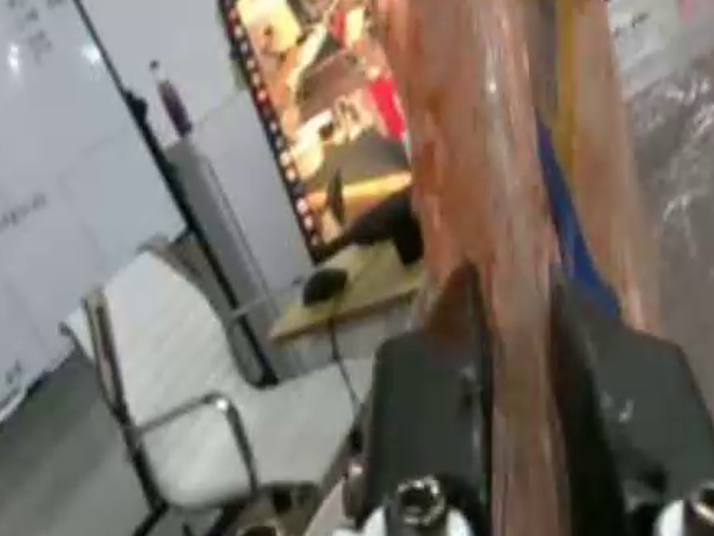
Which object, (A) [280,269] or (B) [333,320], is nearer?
(B) [333,320]

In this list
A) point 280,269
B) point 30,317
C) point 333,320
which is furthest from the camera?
point 280,269

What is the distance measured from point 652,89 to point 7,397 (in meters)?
2.62

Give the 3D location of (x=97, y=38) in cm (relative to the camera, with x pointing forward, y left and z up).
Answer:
(314.8, 96.0, 64.1)

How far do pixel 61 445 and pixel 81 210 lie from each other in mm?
628

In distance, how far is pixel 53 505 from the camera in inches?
112.47

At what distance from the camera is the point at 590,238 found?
0.14 metres

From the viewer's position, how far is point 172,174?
3269 millimetres

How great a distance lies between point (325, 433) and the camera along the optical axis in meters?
2.17

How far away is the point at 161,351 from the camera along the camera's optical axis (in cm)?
243.7

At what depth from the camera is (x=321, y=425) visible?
2.21 meters

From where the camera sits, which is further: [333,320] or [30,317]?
[30,317]

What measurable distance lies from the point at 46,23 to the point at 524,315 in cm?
315.7

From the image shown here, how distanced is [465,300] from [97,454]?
3089mm

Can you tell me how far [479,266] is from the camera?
12.2 centimetres

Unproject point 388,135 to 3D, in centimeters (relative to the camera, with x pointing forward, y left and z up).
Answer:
(133.9, -5.8, 16.5)

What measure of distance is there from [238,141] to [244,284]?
0.45 meters

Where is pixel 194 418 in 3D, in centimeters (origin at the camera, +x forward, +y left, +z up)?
(220.3, 43.4, -30.9)

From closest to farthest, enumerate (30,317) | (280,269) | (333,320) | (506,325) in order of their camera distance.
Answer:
(506,325) < (333,320) < (30,317) < (280,269)

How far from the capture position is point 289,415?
7.795 ft

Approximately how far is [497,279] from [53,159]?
3.01 meters

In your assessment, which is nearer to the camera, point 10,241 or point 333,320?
point 333,320

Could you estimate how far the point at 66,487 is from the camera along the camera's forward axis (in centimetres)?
290.5
